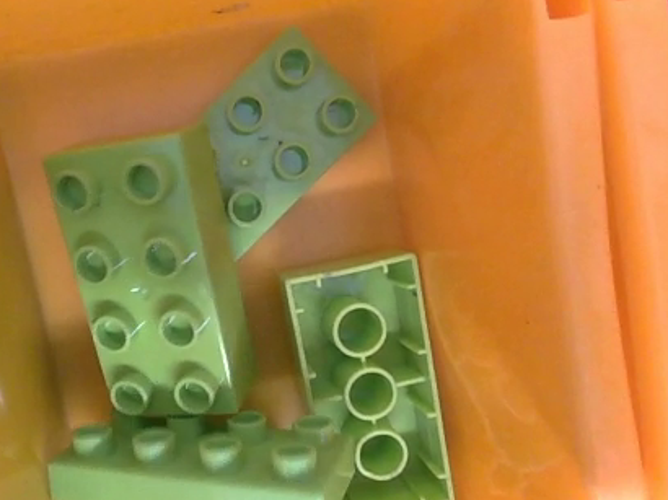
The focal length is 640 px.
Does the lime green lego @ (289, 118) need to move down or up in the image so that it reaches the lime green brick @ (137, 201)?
Down.
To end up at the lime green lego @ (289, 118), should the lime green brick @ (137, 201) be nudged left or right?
Right.
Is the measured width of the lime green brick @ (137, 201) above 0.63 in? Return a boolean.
True
